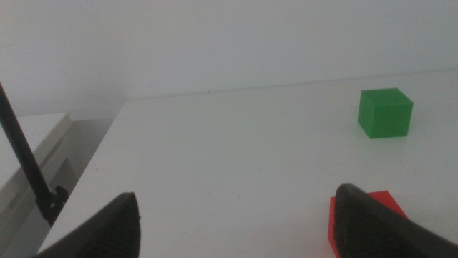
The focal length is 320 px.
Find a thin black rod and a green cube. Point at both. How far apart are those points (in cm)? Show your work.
Thin black rod: at (29, 165), depth ~ 43.2 cm
Green cube: at (386, 113), depth ~ 43.5 cm
Difference across the image ~ 48.0 cm
Depth difference = 43.5 - 43.2 = 0.3 cm
Straight-line distance = sqrt(difference across the image**2 + depth difference**2) = sqrt(48.0**2 + 0.3**2) = 48.0 cm
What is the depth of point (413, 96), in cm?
55.6
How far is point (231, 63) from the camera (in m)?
0.619
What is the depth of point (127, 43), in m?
0.590
